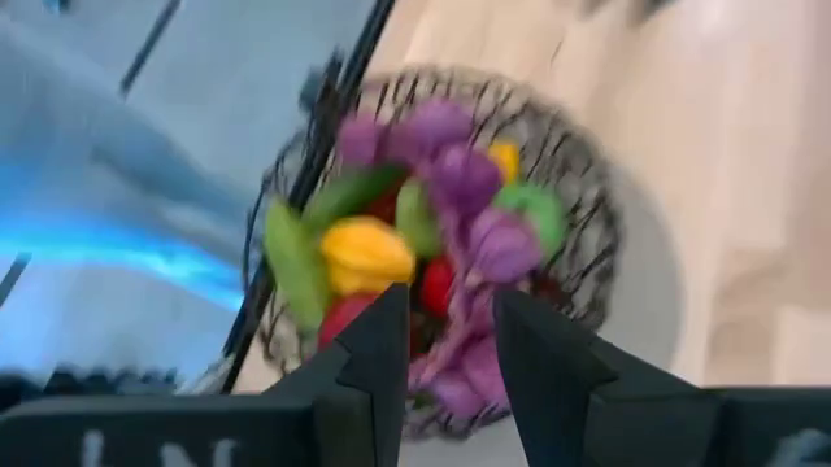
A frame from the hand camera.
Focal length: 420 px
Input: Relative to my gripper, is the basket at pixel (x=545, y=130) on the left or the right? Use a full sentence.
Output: To center on the basket at pixel (x=545, y=130), the arm must translate right.
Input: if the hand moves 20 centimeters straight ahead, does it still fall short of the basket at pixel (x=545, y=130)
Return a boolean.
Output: True
